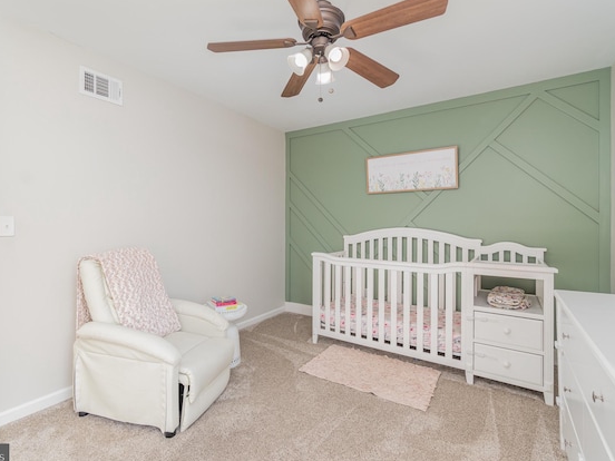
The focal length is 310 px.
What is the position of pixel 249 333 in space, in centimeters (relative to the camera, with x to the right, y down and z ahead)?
(-64, 112, 333)

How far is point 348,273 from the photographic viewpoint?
293 cm

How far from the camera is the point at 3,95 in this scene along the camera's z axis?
1.73m

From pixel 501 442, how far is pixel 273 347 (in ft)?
5.99

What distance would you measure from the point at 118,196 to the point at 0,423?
61.2 inches

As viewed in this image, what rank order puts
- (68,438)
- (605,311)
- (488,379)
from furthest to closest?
(488,379) > (68,438) > (605,311)

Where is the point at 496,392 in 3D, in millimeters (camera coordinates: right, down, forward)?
(1325, 1146, 2286)

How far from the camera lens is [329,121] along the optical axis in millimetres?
3764

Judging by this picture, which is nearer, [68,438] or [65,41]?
[68,438]

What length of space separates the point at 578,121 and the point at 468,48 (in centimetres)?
123

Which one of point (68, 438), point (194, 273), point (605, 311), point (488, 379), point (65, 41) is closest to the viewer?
point (605, 311)

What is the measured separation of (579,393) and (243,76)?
279cm

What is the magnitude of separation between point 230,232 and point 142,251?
115 cm

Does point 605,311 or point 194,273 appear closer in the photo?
point 605,311

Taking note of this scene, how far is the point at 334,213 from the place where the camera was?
3.86 m

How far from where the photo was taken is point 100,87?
219cm

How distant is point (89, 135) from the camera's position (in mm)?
2131

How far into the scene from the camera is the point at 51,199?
1.95 metres

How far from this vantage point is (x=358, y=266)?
9.44 feet

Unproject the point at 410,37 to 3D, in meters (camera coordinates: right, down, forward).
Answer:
(0.66, -1.26, 2.08)

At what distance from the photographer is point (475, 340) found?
7.82 feet

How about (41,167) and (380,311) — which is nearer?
(41,167)

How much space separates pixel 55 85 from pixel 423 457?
3116mm
